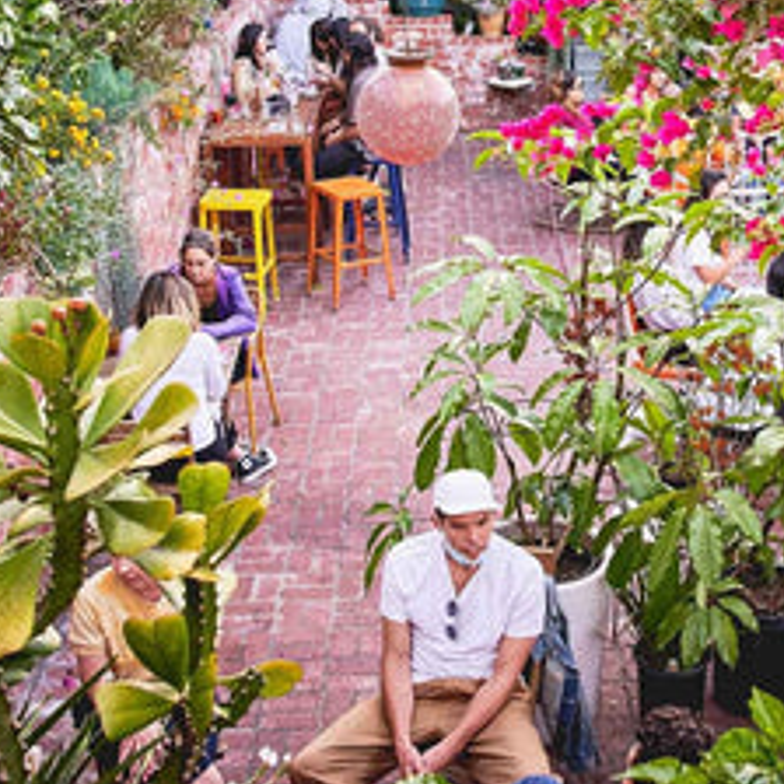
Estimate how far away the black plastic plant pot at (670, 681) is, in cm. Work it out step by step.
Opposite edges: (636, 681), (707, 681)
Actual size ≈ 24.4 cm
Size in the image = 707 - 636 = 71 px
Focal length ≈ 1460 px
Depth = focal length * actual size / size in the image = 1460 * 24.4 / 71 = 501.7 cm
